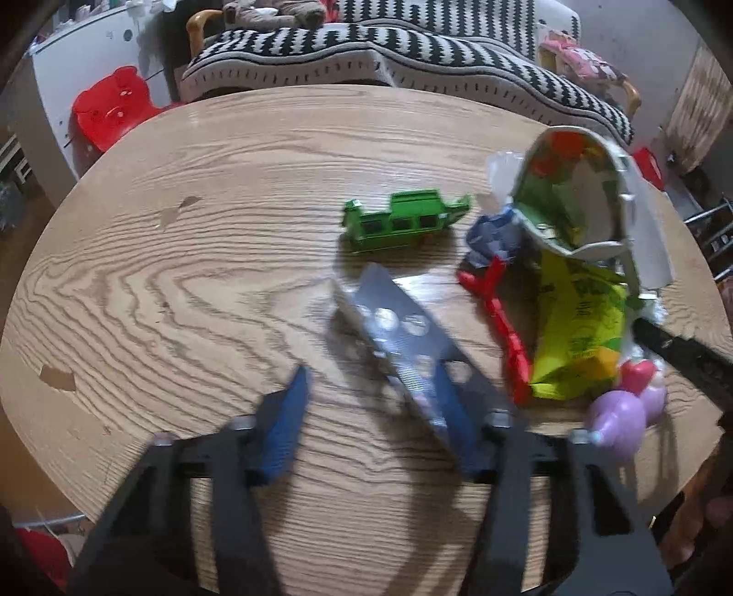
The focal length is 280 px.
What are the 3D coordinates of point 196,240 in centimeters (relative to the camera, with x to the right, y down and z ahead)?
(-11.9, -4.0, 16.8)

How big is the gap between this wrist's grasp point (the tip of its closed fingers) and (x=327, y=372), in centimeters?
1.9

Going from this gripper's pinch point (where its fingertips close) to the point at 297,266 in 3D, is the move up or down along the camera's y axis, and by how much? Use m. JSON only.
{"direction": "up", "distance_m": 0.053}

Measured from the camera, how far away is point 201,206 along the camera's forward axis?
18.5 cm

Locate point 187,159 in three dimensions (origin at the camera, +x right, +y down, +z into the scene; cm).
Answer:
(-18.7, -14.2, 22.3)

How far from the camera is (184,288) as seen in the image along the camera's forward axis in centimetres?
14.9

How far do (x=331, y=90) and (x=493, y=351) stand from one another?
381 mm

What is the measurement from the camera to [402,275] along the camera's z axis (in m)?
0.162

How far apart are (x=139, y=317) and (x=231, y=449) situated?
134mm

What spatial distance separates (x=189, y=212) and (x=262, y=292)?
108 millimetres

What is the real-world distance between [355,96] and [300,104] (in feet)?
0.242

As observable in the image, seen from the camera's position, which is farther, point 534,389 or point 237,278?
point 237,278

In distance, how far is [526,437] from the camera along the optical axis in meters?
0.065

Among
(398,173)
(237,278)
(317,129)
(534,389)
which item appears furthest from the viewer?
(317,129)

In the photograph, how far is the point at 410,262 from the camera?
167 millimetres

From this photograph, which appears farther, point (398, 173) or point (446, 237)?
point (398, 173)

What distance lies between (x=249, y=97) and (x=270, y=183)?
0.797 ft

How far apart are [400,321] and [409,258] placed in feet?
0.201

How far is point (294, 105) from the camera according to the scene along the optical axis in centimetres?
28.3

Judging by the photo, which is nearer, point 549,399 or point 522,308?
point 549,399

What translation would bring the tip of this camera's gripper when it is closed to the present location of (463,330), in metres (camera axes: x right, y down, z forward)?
(0.053, -0.017, 0.016)

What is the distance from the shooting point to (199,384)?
12.1 cm

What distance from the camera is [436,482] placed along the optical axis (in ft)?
0.349

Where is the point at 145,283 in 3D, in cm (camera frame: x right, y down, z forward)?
(-15.1, -0.9, 14.8)

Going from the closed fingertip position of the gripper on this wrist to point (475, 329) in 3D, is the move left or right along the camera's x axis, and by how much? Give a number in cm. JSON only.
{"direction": "right", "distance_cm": 6.0}

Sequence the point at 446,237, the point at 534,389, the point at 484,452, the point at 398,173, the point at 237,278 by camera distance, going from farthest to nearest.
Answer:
the point at 398,173 → the point at 446,237 → the point at 237,278 → the point at 534,389 → the point at 484,452

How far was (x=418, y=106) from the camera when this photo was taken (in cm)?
29.6
